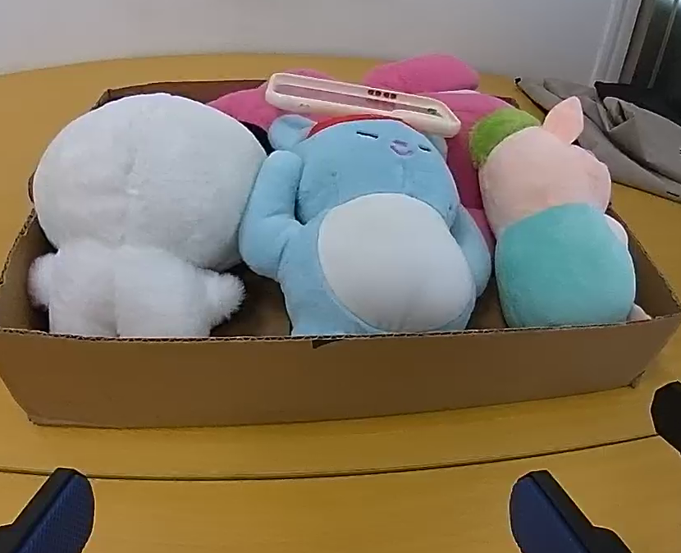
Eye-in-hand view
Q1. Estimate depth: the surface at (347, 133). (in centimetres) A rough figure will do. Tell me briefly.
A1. Its depth is about 32 cm.

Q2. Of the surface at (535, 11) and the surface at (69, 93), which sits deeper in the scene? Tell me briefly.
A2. The surface at (535, 11), by depth.

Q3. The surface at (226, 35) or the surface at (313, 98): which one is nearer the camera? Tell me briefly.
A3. The surface at (313, 98).

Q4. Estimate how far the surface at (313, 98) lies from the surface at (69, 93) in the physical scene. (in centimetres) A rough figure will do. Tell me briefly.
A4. Straight line: 53 cm.

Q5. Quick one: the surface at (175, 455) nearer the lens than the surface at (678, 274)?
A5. yep

